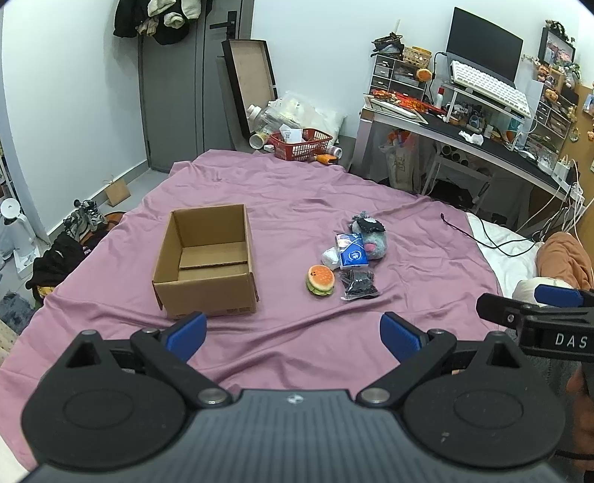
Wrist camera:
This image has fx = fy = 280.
| the red basket located at (301, 142) depth value | 88.8 cm |
| depth of the grey plush located at (370, 238) | 53.9 cm |
| the cluttered desk located at (484, 129) depth from viewpoint | 90.2 cm |
| Euclidean the cluttered desk located at (484, 129)–the grey plush located at (370, 238) | 86.5 cm |
| the blue tissue pack located at (351, 251) vs the purple bedsheet located at (297, 193) farther | the purple bedsheet |
| the burger-shaped soft toy located at (320, 279) to the black packet located at (358, 284) straight line | 7.0 cm |
